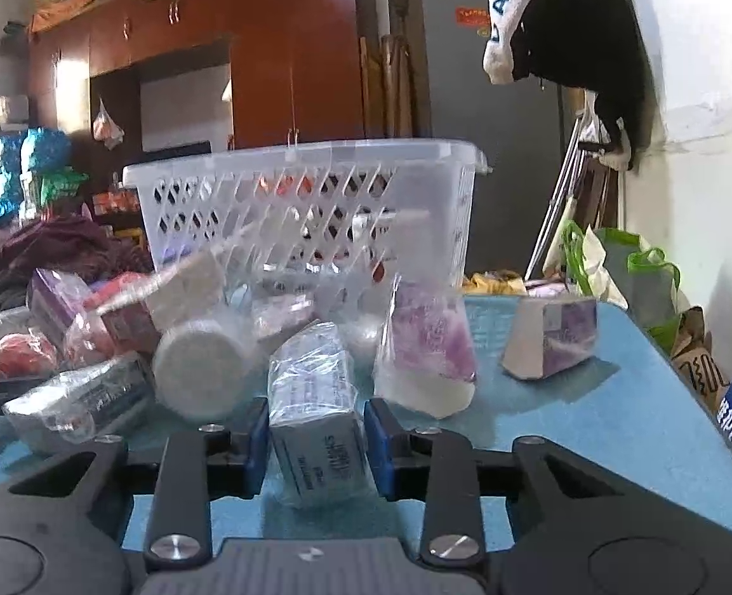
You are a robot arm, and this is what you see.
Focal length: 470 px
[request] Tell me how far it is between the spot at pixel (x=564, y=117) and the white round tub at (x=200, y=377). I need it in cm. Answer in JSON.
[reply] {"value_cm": 276}
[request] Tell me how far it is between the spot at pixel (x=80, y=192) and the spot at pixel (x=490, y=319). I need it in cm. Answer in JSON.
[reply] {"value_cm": 322}
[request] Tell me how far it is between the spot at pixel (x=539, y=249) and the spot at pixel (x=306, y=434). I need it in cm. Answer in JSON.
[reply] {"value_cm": 189}
